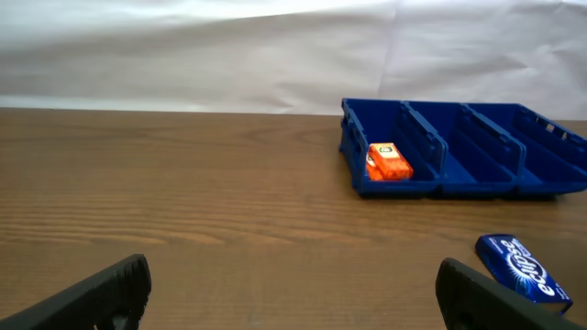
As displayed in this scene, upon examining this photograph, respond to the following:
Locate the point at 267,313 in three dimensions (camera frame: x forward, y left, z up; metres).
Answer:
(0.253, 0.017, -0.126)

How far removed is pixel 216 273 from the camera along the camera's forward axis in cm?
28.5

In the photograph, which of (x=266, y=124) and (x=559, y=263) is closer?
(x=559, y=263)

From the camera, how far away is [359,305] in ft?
0.861

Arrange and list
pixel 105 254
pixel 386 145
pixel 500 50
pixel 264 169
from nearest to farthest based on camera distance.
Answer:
pixel 105 254
pixel 386 145
pixel 264 169
pixel 500 50

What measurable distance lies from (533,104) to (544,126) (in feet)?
0.820

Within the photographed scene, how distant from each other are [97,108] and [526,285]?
0.725m

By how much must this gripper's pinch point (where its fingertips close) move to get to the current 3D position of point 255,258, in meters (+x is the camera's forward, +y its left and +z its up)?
(0.206, 0.032, -0.059)

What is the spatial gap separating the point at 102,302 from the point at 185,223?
0.893 feet

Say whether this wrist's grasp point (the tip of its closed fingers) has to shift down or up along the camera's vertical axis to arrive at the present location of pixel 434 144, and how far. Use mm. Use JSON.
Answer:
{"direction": "up", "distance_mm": 63}

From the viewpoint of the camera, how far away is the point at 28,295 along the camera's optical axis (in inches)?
10.17

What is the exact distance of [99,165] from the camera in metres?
0.434

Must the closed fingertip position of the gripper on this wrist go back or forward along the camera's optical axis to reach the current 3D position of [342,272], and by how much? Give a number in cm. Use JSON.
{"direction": "forward", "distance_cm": 19.5}

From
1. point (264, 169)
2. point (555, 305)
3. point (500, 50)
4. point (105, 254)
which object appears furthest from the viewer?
point (500, 50)

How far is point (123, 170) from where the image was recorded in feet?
1.402

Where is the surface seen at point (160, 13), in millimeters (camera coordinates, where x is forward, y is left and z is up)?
(512, 220, 265)

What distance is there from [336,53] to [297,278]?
417mm

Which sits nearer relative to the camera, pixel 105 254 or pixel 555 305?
pixel 555 305

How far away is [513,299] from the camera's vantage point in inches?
2.63

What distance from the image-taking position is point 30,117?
0.560 metres

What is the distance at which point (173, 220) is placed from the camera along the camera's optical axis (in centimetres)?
34.5

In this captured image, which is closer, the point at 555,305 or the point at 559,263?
the point at 555,305

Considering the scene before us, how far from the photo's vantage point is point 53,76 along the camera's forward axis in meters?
0.568

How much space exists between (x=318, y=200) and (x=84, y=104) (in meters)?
0.527

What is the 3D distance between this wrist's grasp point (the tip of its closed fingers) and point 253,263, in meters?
0.213

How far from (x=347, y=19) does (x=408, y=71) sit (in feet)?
0.519

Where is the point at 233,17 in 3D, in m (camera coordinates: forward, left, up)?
(0.514, 0.093, 0.257)
